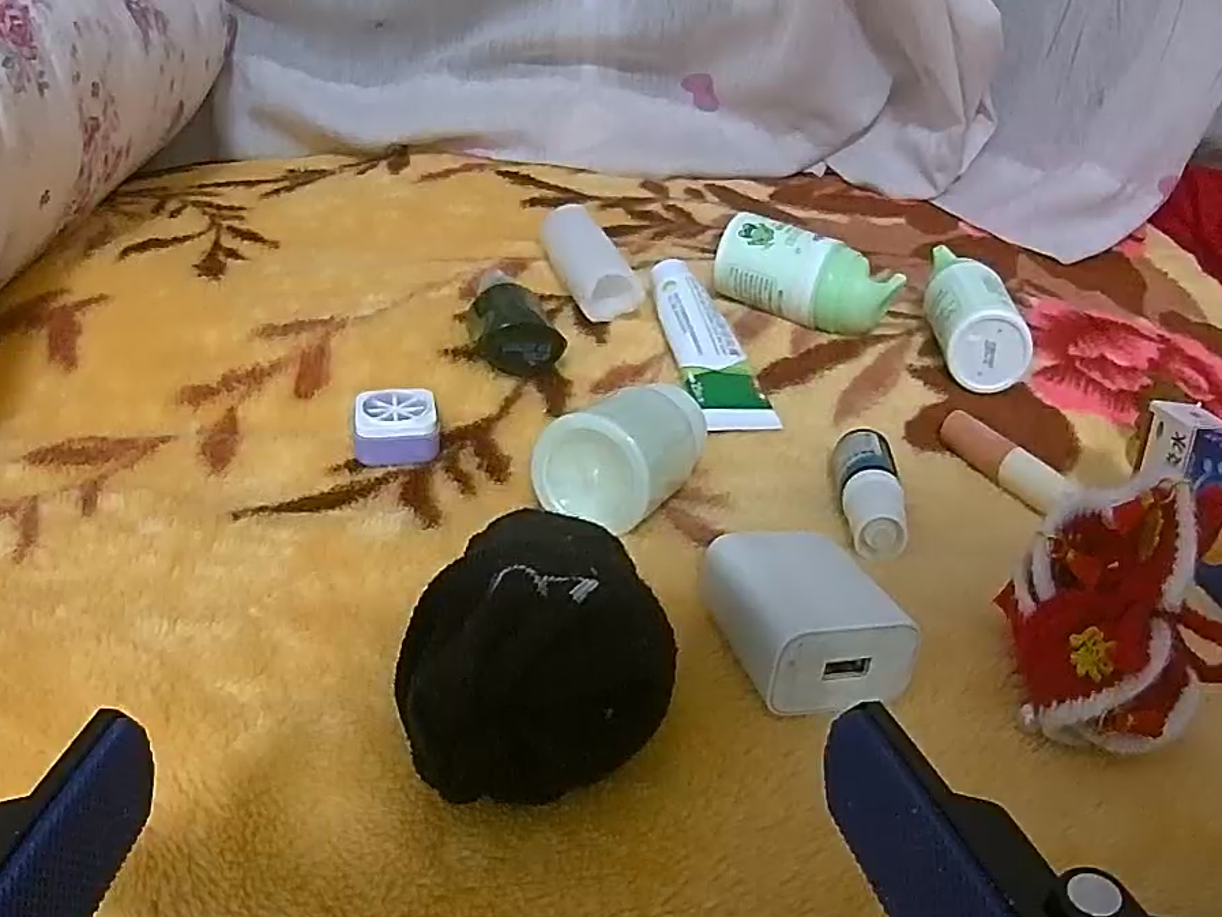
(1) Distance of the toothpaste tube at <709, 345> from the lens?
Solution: 35.8 cm
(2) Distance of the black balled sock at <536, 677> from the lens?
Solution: 15.0 cm
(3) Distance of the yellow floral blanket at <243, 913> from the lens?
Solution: 14.7 cm
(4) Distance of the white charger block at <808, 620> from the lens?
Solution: 17.8 cm
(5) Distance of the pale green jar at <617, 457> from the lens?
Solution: 25.4 cm
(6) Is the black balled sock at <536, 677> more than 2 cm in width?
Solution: yes
